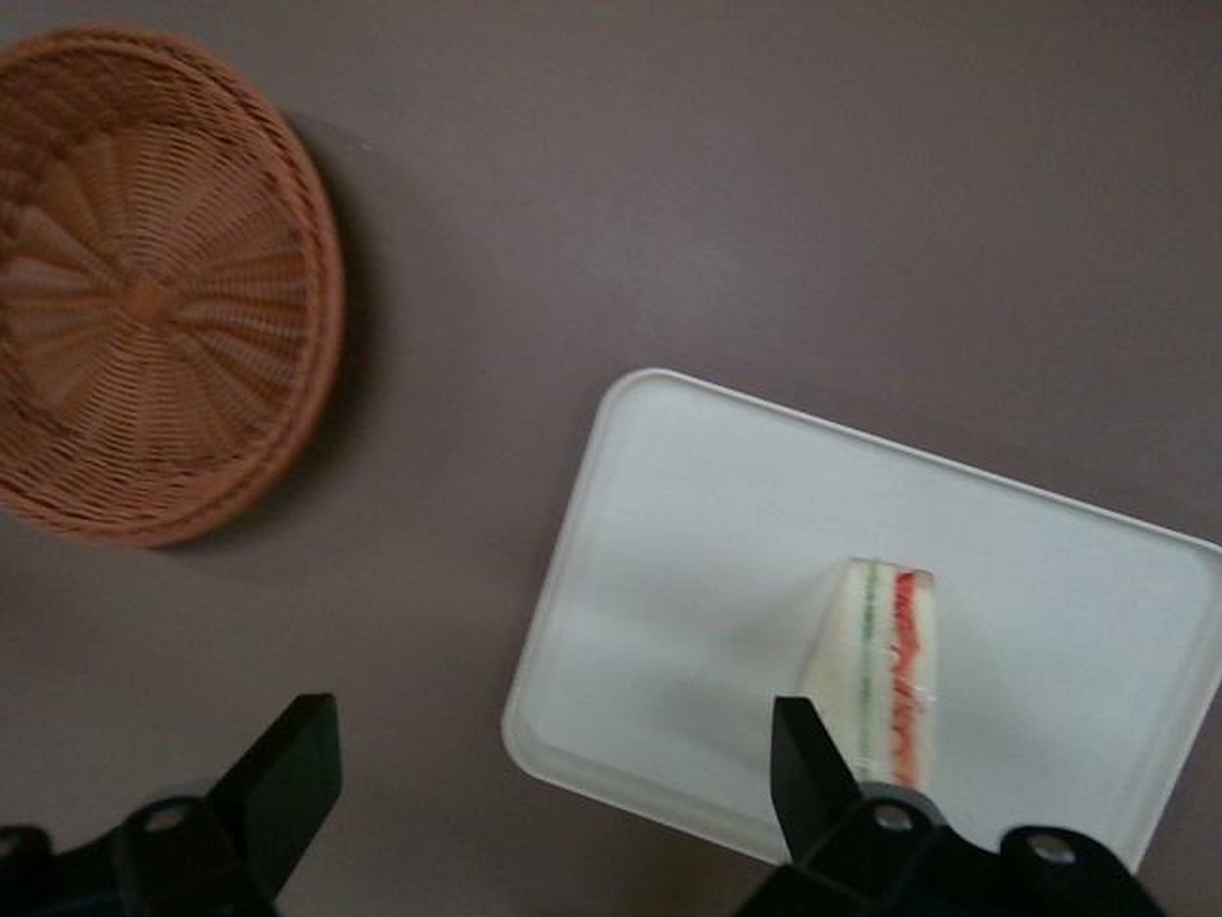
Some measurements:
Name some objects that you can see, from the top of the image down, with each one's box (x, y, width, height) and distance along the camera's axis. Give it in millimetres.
brown wicker basket: [0, 27, 344, 519], 459 mm
white tray: [502, 371, 720, 496], 444 mm
wrapped sandwich: [800, 558, 138, 231], 411 mm

